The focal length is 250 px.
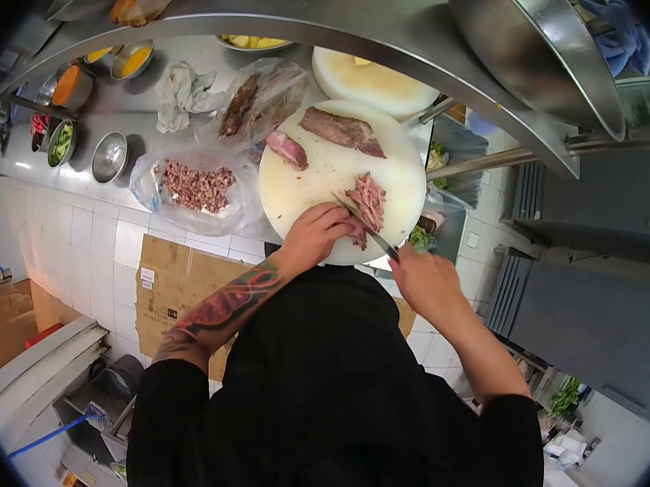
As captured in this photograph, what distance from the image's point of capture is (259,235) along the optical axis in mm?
597

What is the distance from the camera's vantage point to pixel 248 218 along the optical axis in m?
0.518

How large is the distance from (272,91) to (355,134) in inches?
9.39

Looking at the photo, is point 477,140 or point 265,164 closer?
point 265,164

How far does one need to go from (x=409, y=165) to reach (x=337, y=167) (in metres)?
0.161

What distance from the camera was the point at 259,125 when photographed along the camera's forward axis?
1.535 ft

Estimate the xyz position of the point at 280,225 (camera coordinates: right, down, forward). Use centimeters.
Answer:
(-9.1, -3.7, 50.8)

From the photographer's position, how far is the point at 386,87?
0.539m

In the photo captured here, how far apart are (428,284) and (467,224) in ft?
4.816

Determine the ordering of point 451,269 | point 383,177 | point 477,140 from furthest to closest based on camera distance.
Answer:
point 477,140
point 383,177
point 451,269

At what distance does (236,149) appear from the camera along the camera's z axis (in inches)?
18.79

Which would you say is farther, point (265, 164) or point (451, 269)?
point (265, 164)

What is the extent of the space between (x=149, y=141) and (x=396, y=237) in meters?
0.714

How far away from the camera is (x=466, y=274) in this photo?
5.264 ft

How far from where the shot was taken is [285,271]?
46.0 centimetres

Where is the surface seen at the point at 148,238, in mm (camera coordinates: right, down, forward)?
(-1098, -36, 1284)

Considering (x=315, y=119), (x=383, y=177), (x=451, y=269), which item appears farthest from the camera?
(x=383, y=177)

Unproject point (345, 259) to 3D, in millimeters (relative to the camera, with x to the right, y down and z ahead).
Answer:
(44, 33, 530)

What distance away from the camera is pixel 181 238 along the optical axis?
1.320 metres

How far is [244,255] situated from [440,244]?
3.402ft

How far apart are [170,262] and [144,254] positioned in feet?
0.657

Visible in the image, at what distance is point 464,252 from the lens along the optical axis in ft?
5.125
